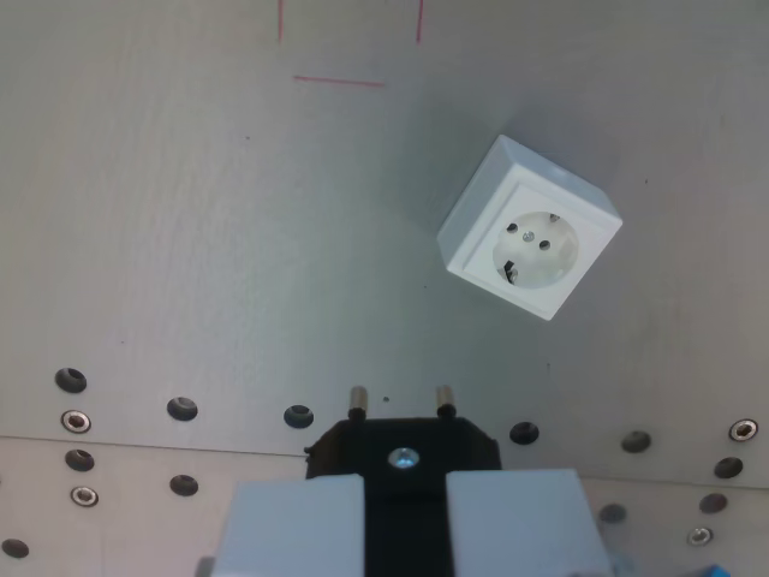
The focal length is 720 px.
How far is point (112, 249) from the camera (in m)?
0.400
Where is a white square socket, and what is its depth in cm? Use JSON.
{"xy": [526, 227], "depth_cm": 35.5}
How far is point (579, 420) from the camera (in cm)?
45.2
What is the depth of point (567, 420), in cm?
45.2
